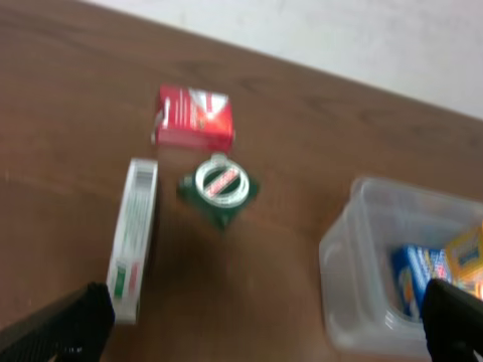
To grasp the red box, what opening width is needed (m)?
~0.087 metres
